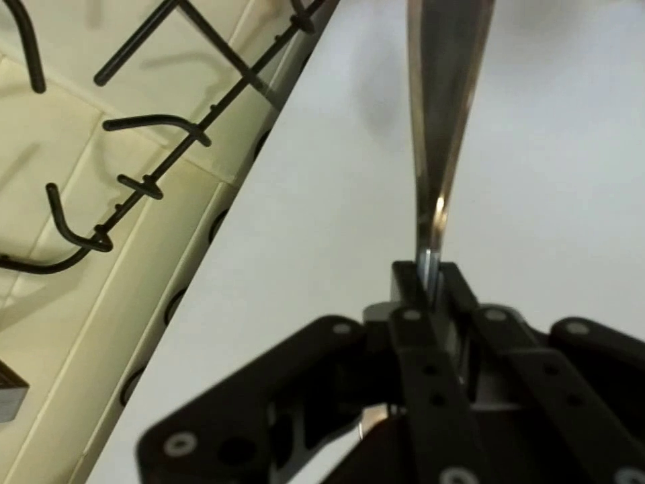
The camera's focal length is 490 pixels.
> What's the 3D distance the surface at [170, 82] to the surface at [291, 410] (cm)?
36.9 cm
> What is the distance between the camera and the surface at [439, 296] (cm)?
15.6 cm
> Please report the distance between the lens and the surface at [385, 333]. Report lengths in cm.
12.7 cm
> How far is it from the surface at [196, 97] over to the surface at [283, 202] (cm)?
12.0 cm
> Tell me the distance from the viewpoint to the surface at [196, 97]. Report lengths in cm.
43.4 cm
